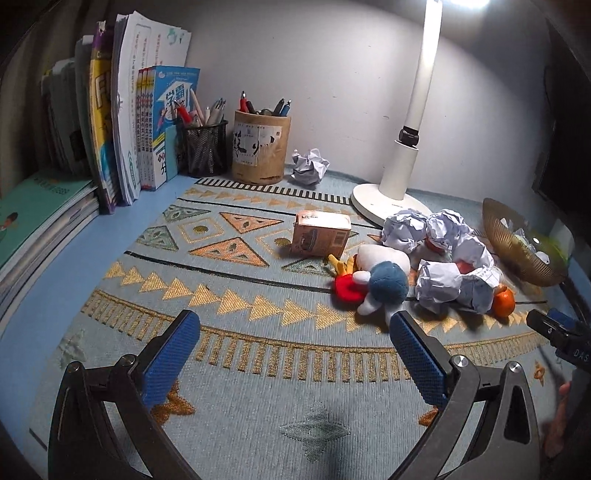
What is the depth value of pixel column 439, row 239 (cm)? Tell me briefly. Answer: Looks like 21.8 cm.
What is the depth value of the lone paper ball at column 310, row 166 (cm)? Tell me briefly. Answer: Looks like 36.1 cm.
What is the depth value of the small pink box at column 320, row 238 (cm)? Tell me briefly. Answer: Looks like 23.1 cm.
